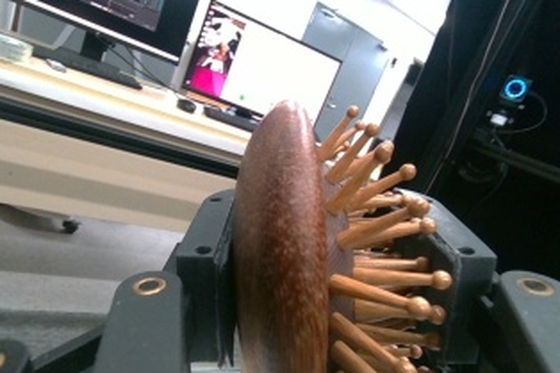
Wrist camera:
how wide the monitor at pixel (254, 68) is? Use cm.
37

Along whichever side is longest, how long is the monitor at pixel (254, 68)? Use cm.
61

